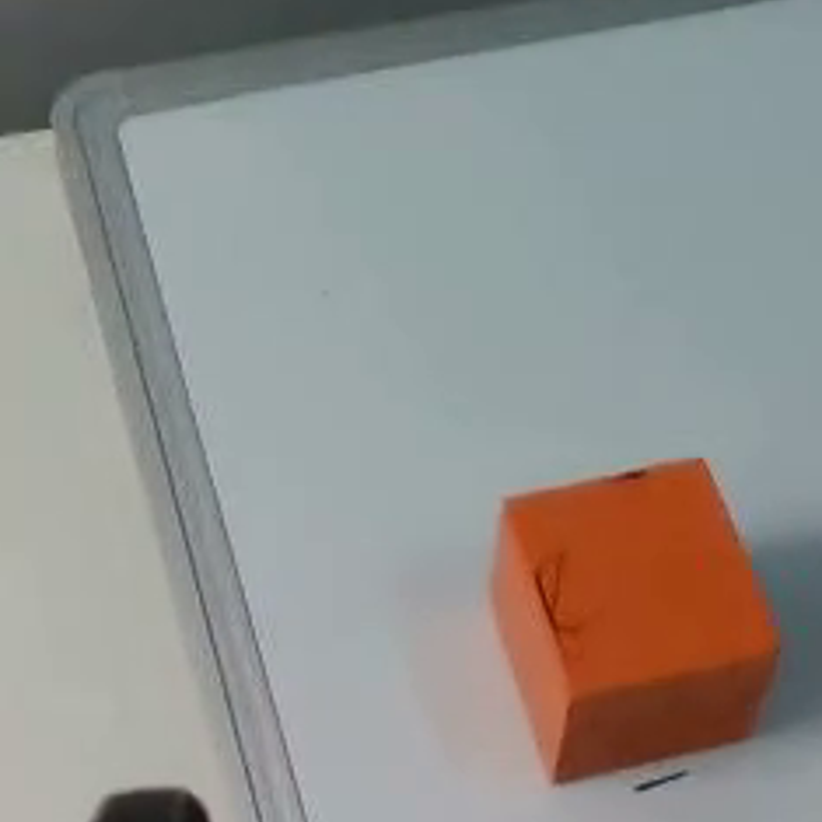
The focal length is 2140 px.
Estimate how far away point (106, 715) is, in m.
0.518
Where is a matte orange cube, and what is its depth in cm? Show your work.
Pixel: (634, 613)
Endpoints: (601, 482), (669, 757)
Size in the image = √((669 − 601)² + (757 − 482)²) = 283 px
Actual size ≈ 6.7 cm
Distance = focal length × actual size / size in the image = 2140 × 6.7 / 283 = 50.7 cm
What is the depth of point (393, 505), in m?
0.548
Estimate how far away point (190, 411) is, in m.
0.566
